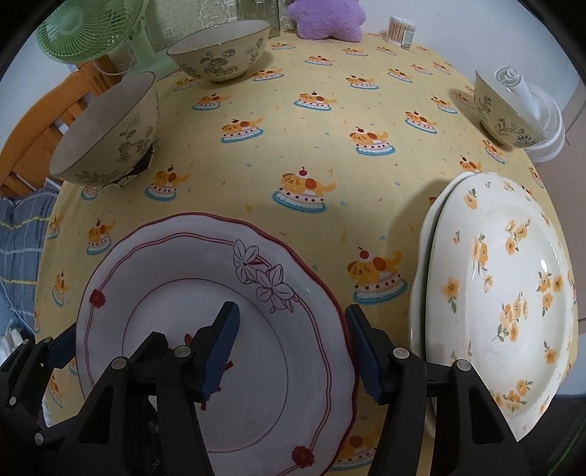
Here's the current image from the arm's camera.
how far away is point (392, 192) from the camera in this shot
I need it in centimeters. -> roughly 15.3 centimeters
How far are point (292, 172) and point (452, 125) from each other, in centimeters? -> roughly 21.1 centimeters
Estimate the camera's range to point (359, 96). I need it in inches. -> roughly 7.7 inches
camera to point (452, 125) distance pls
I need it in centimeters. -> roughly 18.5 centimeters
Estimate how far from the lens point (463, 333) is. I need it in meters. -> roughly 0.082 meters
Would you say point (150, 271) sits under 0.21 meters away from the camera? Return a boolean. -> true
